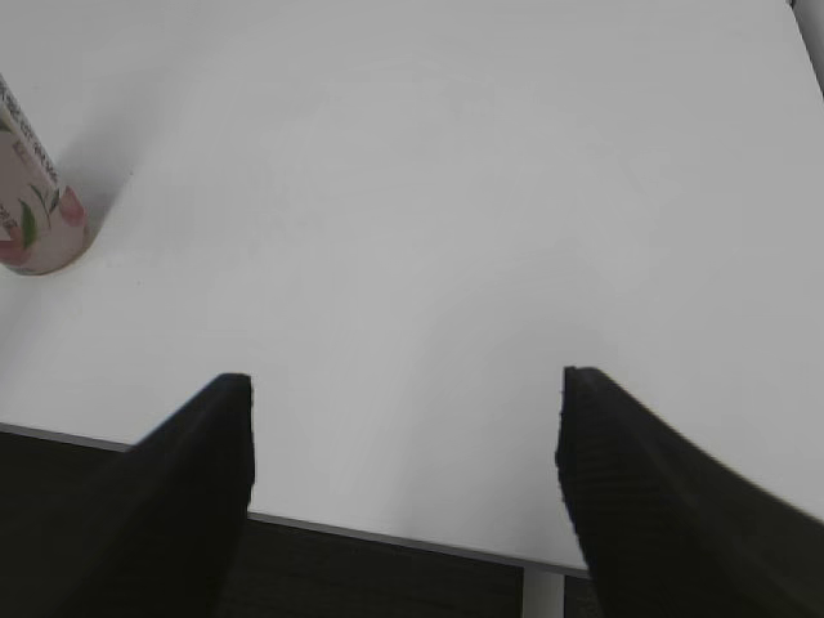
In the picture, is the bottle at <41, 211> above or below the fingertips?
above

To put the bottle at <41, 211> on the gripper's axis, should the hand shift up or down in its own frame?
down

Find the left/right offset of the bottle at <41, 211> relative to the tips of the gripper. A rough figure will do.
21 centimetres left

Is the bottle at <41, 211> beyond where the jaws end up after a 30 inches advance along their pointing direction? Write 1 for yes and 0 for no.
0

